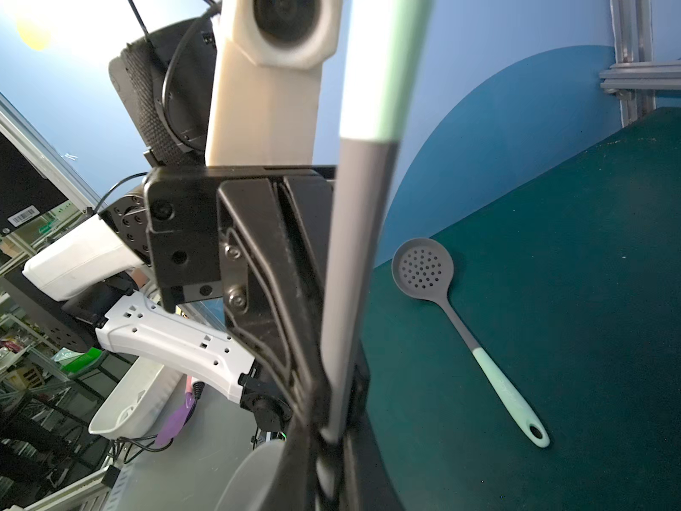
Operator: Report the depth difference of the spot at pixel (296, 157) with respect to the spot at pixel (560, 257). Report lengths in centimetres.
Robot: about -32.1 centimeters
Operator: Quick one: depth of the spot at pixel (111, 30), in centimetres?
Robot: about 43.3 centimeters
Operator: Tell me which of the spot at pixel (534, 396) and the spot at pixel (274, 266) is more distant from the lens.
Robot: the spot at pixel (534, 396)
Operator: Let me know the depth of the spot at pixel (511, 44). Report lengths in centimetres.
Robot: about 51.1 centimeters
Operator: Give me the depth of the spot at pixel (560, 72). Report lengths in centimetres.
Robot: about 54.1 centimeters
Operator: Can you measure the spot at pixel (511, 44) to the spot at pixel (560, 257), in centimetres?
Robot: about 35.5 centimeters
